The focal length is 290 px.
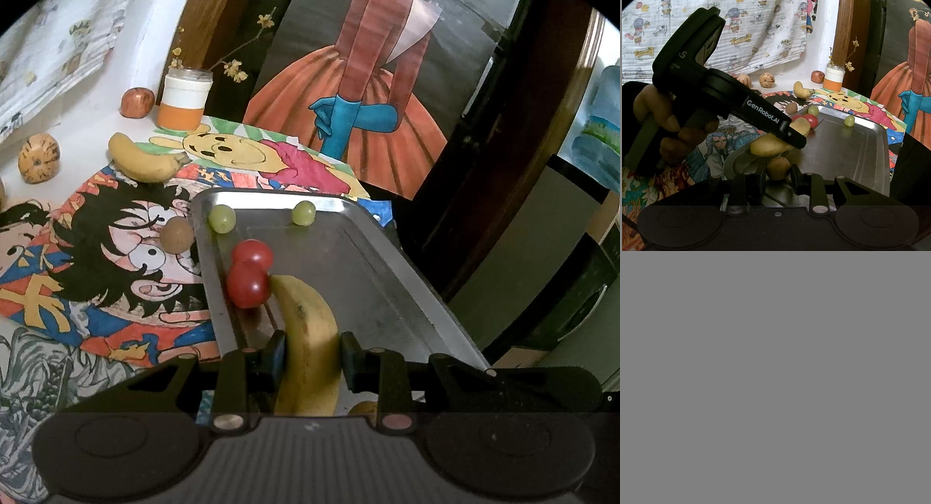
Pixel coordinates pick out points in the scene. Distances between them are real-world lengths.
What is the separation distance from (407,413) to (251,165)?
1.280 ft

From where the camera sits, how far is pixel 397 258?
0.291m

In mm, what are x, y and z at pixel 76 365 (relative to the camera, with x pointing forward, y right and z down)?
(106, -124, 51)

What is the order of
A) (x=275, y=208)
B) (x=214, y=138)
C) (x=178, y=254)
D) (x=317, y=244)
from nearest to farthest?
(x=178, y=254), (x=317, y=244), (x=275, y=208), (x=214, y=138)

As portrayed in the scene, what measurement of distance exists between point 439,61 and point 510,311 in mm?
720

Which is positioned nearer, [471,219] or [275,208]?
[275,208]

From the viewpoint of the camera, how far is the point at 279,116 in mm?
698

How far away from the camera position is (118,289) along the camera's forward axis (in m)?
0.157

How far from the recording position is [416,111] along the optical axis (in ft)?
2.334

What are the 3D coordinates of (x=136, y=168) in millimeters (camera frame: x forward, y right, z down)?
(241, -180, -102)

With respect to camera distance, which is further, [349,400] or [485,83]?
[485,83]

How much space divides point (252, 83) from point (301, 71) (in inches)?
5.21

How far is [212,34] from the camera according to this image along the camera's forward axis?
38.1 cm

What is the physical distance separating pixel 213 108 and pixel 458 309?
91.4cm

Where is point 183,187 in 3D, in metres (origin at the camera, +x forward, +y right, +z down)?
(0.281, -0.140, -0.088)

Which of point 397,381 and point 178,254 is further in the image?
point 178,254

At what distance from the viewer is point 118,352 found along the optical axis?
0.415 ft

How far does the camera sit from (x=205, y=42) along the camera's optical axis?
0.385 m

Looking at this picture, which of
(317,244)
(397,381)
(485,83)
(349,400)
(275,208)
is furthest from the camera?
(485,83)

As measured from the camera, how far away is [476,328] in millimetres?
713

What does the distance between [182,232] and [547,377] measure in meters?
0.267

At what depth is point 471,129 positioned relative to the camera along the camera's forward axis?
2.464 feet

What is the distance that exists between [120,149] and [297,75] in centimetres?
55.6
